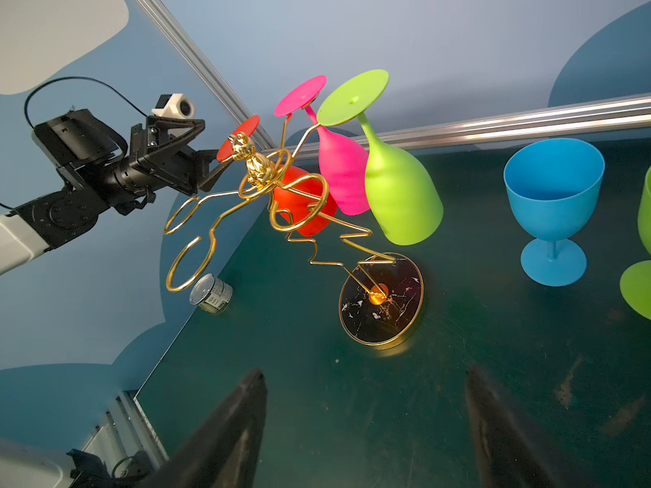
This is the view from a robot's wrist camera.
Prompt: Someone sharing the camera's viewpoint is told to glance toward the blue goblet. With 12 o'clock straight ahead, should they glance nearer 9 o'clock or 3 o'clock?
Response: 3 o'clock

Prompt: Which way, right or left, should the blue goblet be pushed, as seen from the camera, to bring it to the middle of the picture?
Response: left

